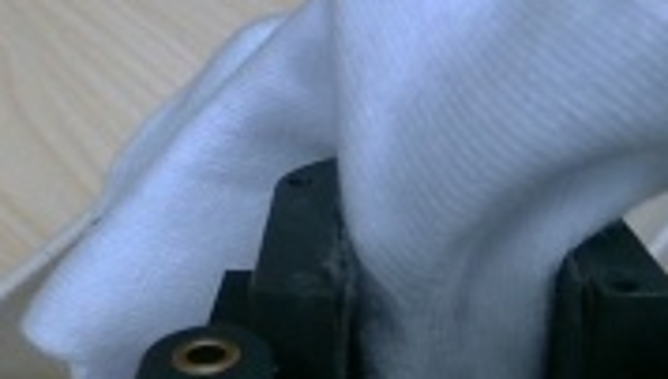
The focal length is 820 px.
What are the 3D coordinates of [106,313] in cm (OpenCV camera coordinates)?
(-2.8, 1.5, 10.1)

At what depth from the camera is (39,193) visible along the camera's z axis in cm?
30.2

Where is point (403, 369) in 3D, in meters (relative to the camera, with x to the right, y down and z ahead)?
(0.008, 0.019, 0.087)

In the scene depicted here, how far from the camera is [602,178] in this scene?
0.275 feet

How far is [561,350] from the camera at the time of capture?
0.08 meters

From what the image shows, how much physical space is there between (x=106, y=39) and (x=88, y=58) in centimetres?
1.2

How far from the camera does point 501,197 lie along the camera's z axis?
0.08 meters

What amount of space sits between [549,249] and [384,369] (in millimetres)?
22

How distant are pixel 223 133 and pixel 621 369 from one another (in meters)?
0.06

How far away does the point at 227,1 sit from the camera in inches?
13.73

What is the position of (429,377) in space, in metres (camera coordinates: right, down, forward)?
(0.010, 0.020, 0.087)

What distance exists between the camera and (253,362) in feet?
0.23

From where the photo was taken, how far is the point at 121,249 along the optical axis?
0.337 feet

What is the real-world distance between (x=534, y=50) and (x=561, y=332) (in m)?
0.03

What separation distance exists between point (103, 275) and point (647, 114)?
6.6 cm

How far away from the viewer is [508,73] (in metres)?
0.08

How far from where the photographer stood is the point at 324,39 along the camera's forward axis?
9.5cm

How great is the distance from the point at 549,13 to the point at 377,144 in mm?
22
